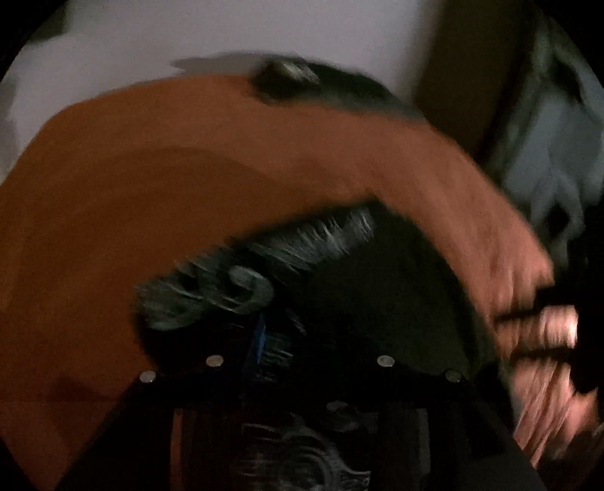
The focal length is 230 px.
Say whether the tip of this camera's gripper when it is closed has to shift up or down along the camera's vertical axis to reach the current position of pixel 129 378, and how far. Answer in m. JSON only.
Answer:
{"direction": "down", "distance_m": 0.042}

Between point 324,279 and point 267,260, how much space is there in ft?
0.140

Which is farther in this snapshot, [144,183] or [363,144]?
[363,144]

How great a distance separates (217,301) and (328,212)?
12.3cm

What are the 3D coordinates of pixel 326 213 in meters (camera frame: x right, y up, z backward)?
(0.024, 0.037, -0.205)

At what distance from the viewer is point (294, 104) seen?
397mm

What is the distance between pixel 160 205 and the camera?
0.182 metres

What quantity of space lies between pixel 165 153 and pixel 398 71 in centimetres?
140.8

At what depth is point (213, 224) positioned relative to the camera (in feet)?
0.581

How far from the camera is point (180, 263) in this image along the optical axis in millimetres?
152

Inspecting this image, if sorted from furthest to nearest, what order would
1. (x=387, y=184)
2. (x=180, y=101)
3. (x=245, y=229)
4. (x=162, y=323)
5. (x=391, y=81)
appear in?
1. (x=391, y=81)
2. (x=180, y=101)
3. (x=387, y=184)
4. (x=245, y=229)
5. (x=162, y=323)

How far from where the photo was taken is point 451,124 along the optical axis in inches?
33.79

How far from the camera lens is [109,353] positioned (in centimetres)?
10.5

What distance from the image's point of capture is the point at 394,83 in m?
1.027

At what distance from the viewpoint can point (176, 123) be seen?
29.5cm

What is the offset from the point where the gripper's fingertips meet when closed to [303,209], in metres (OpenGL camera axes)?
(0.004, 0.075, -0.073)

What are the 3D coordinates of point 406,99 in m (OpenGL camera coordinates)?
(0.677, 0.986, -1.120)

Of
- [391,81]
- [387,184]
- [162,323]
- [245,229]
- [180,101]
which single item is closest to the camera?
[162,323]

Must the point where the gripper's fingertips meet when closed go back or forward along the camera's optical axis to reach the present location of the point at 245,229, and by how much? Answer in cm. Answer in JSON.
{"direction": "forward", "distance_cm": 4.9}

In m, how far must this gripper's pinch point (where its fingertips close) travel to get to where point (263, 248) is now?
0.061

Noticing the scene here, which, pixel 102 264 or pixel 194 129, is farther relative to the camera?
pixel 194 129

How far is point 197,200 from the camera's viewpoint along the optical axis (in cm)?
19.2

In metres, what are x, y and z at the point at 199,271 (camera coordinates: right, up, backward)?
(-0.069, -0.011, -0.150)

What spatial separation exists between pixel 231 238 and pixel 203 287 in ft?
0.150

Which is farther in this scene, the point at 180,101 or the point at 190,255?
the point at 180,101

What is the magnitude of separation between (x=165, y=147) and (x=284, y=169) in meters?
0.165

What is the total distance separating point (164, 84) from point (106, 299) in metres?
0.710
